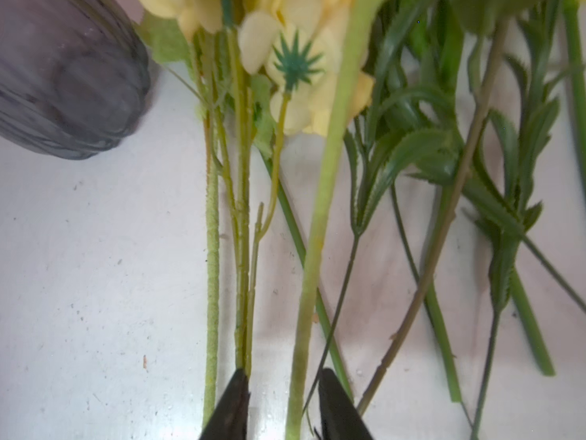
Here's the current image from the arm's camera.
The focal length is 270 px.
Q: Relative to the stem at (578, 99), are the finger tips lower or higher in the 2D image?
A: lower
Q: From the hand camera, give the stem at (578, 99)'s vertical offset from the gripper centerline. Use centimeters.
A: up: 8.3 centimeters
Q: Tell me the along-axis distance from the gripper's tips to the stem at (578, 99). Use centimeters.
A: 8.8 centimeters
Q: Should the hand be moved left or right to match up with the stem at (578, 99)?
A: right
